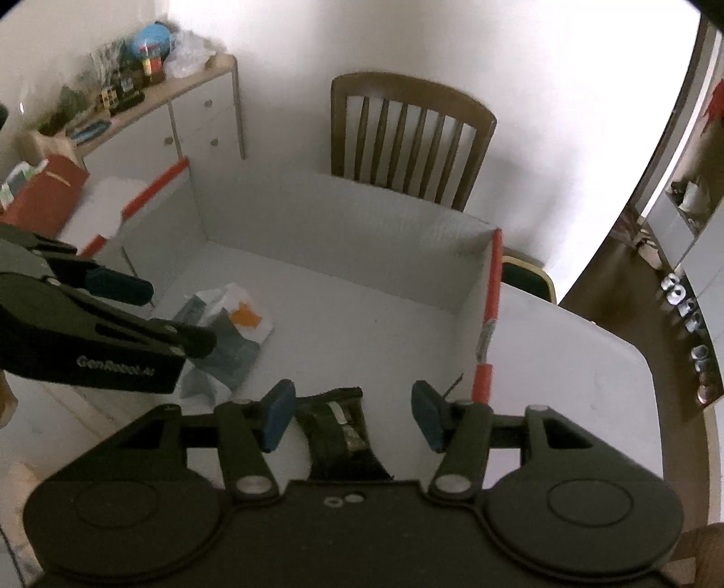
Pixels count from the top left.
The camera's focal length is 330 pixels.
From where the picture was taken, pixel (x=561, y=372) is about two hundred seventy-nine millimetres away.
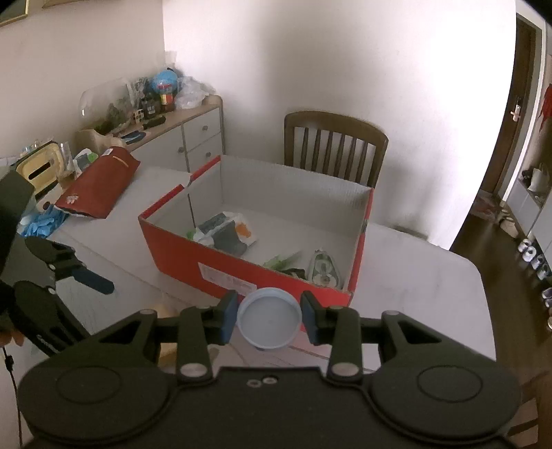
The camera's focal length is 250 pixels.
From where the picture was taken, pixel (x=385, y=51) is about seven hundred thirty-four millimetres away.
